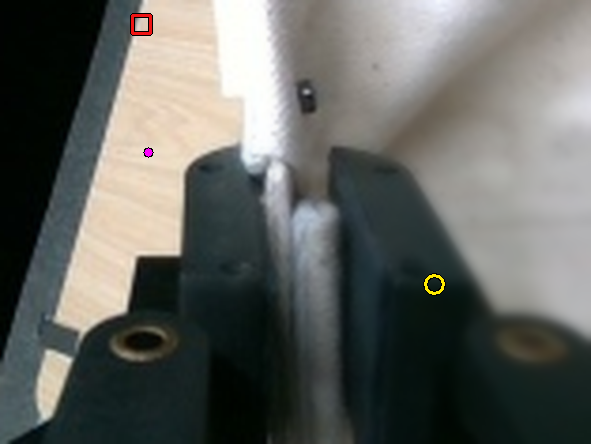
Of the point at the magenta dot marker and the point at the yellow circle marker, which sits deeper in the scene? the point at the magenta dot marker
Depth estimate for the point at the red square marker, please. 618 millimeters
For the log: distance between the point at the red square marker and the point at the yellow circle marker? 578 millimeters
